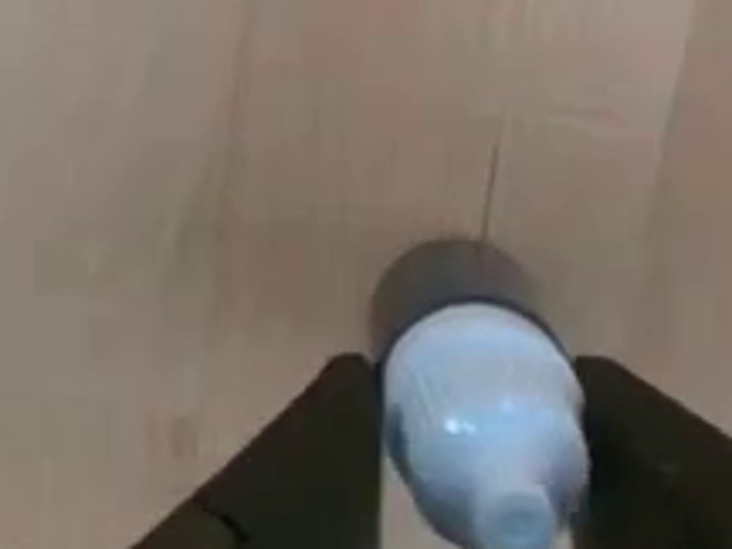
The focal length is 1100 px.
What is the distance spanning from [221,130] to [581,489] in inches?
2.19

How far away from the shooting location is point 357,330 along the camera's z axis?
127 millimetres

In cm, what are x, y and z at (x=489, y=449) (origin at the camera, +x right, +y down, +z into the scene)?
(1.0, 1.4, 9.0)

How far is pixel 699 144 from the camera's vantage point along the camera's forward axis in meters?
0.12

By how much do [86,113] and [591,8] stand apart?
5.6 cm

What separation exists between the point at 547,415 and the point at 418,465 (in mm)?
12

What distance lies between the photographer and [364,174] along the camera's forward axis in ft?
0.40

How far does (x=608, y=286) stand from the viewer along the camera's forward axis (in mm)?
126

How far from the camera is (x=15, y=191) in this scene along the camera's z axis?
120mm

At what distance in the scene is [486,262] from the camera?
123mm

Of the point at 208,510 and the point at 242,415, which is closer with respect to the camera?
the point at 208,510

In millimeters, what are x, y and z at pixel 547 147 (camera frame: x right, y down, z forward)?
(20, -14, 122)

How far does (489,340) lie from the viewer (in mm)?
100

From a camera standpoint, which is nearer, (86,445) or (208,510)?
(208,510)

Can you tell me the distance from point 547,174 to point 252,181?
0.03 m

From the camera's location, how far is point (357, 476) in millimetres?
90

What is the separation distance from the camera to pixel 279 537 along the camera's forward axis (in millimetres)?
72

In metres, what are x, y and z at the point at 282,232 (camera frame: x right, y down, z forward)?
(-0.009, -0.005, 0.123)

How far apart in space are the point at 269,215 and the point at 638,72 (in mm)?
44

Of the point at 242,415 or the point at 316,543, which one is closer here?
the point at 316,543

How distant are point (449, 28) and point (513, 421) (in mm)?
47
